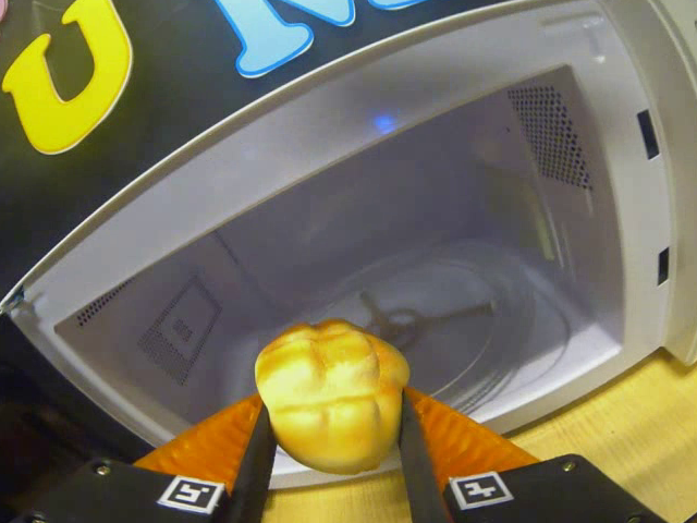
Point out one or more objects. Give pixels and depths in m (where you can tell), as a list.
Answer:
- glass turntable [502,326]
- wooden table [676,435]
- golden bread roll [331,394]: 0.121 m

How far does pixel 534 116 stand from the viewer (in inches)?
6.11

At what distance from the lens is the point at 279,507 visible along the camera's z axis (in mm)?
214

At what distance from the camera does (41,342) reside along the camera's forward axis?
125 millimetres

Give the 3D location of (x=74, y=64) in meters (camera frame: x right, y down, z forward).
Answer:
(-0.433, -0.356, 0.350)

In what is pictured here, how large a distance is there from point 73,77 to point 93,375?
0.546m

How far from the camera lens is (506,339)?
22.4 centimetres

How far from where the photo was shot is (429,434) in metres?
0.103

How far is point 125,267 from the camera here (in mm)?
117

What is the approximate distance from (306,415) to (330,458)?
0.069ft

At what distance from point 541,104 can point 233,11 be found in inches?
16.80

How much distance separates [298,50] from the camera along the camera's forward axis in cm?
36.8

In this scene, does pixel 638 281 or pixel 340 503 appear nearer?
pixel 638 281

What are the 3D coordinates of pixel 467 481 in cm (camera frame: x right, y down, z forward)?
(3.0, 6.2, 6.8)

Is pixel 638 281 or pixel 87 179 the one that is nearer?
pixel 638 281

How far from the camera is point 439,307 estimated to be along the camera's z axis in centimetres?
28.2

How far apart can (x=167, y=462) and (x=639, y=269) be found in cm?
21.8

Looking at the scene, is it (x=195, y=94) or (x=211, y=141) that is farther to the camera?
(x=195, y=94)
